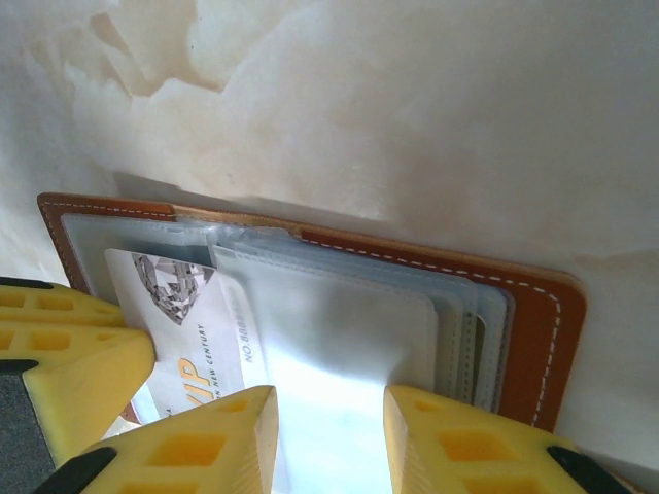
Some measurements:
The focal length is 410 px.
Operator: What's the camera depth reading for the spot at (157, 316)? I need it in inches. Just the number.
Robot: 4.8
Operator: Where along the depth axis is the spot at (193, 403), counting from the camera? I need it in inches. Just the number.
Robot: 5.4
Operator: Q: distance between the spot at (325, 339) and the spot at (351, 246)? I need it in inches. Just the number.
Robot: 0.9
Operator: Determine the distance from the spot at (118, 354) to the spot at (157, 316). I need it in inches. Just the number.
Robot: 0.6
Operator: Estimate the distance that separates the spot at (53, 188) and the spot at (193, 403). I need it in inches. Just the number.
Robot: 4.0
